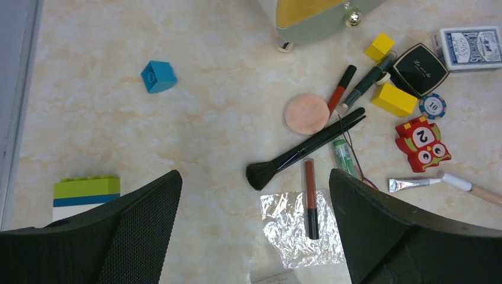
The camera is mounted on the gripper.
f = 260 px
What forward advance puts the fingertips level with the poker chip at (433, 103), in inches? A rough figure will do. Digits only. 8
how far to the blue block at (157, 74) from the fingertips
Give it in inches. A rough figure will do. Digits only. 10
Report the distance the green-topped brick lies ahead of the fingertips along the gripper's heading. Give it in inches. A rough figure will do. Digits only. 3
